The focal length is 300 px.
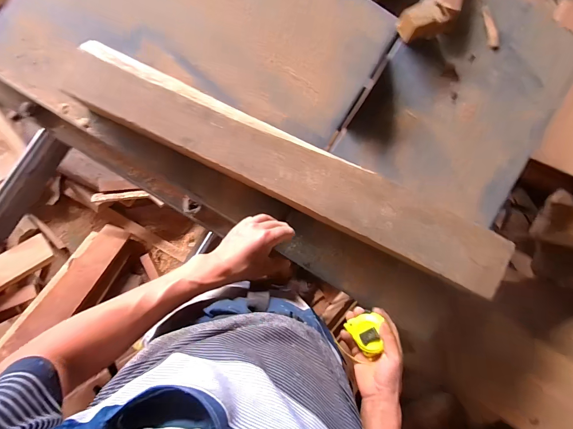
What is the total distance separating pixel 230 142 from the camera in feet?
1.844

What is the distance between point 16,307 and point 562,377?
1.820 m

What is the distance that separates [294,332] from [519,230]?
123.7 cm

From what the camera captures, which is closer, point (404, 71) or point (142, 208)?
point (404, 71)

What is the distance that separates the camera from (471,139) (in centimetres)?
68.1

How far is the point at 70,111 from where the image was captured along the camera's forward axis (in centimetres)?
62.5

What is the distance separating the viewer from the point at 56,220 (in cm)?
131.7

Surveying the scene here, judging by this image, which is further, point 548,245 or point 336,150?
point 548,245

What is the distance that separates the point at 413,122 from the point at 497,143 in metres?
0.188

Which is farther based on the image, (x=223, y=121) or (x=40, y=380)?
(x=223, y=121)

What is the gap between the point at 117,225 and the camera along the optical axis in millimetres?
1252

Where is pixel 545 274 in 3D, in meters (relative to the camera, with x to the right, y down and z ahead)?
(0.824, 0.193, 0.968)

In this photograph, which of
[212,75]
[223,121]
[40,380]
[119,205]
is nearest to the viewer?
[40,380]

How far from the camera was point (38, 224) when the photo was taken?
1.262 m

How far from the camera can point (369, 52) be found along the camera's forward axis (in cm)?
66.5

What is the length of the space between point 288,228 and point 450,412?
41.15 inches

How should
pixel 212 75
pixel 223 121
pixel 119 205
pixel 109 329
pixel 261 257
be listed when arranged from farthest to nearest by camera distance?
pixel 119 205, pixel 212 75, pixel 223 121, pixel 261 257, pixel 109 329

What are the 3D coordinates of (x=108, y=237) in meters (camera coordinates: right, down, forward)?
(-0.706, 0.092, 1.206)

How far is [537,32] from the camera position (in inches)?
32.05

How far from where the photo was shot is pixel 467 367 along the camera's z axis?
1031 millimetres

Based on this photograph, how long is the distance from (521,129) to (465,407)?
0.946m

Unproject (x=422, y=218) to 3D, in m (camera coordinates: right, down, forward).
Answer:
(0.268, 0.008, 0.601)

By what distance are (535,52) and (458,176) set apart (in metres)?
0.482
